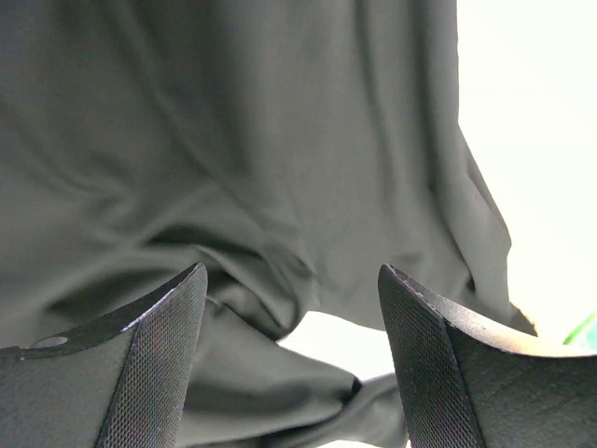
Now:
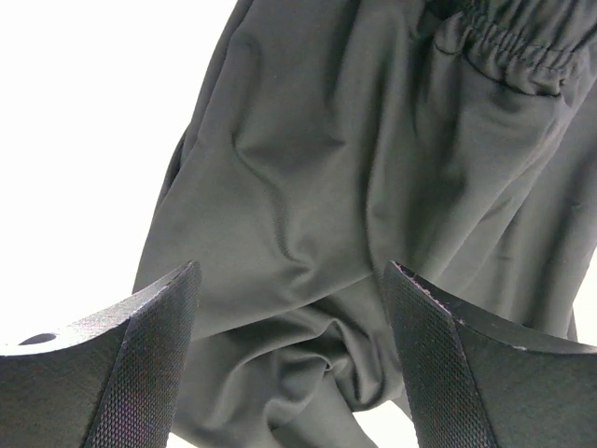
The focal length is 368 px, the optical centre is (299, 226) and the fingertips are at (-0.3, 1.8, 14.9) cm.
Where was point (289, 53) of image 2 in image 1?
out of view
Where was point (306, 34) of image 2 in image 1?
out of view
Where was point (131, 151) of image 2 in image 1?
out of view
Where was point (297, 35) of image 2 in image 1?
out of view
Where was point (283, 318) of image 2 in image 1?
[123, 268]
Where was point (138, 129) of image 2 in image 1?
out of view
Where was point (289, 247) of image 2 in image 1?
[74, 175]
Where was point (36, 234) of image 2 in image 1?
out of view
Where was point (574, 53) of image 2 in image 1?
out of view
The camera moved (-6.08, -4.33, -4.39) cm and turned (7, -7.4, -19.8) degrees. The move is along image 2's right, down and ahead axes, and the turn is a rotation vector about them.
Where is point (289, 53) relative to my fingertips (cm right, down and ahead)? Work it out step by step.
Same point in image 1: out of view, so can't triangulate
Depth by eye: about 17.3 cm
Right of the camera = (x - centre x) * depth / focal length = (289 - 299) * 17.3 / 368 = -0.5 cm
Down from the camera = (y - centre y) * depth / focal length = (53 - 226) * 17.3 / 368 = -8.1 cm
From the fingertips = (right, down, depth) - fingertips = (-0.5, -8.1, 17.3) - (-0.3, 1.8, 14.9) = (-0.2, -9.9, 2.4) cm
If I closed now, would that point be between the fingertips? no
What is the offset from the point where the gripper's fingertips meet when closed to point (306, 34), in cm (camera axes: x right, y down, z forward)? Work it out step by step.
Same point in image 1: out of view, so can't triangulate
Depth by eye: about 17.1 cm
Right of the camera = (x - centre x) * depth / focal length = (306 - 299) * 17.1 / 368 = 0.3 cm
Down from the camera = (y - centre y) * depth / focal length = (34 - 226) * 17.1 / 368 = -8.9 cm
From the fingertips = (right, down, depth) - fingertips = (0.3, -8.9, 17.1) - (-0.3, 1.8, 14.9) = (0.6, -10.7, 2.2) cm
If I closed now, would that point be between the fingertips? no
